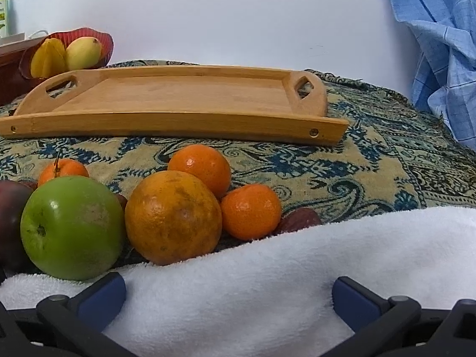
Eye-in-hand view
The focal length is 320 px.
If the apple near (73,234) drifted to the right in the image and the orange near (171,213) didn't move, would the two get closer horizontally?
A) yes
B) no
A)
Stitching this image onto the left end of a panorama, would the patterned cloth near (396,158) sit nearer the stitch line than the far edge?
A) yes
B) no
A)
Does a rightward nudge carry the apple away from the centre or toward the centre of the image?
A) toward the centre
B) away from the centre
A)
